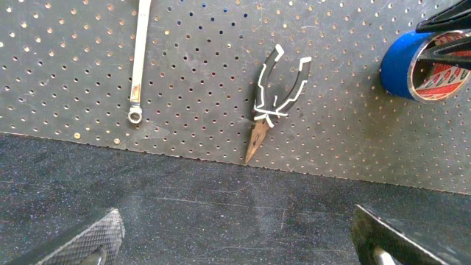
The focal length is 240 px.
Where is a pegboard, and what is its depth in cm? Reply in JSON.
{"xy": [357, 133], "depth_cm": 37.4}
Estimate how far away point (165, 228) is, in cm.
25.5
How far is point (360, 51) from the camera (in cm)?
32.2
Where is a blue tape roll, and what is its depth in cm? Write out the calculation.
Location: (406, 48)
Opposite edges: (397, 95), (411, 32)
Apparent span = sqrt((411 - 397)^2 + (95 - 32)^2) = 65 px
True span ≈ 8.2 cm
Distance from the camera = focal length * true span / apparent span = 240 * 8.2 / 65 = 30.3 cm
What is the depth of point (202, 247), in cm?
24.5
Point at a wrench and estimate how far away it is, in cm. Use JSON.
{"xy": [135, 115], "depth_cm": 33.2}
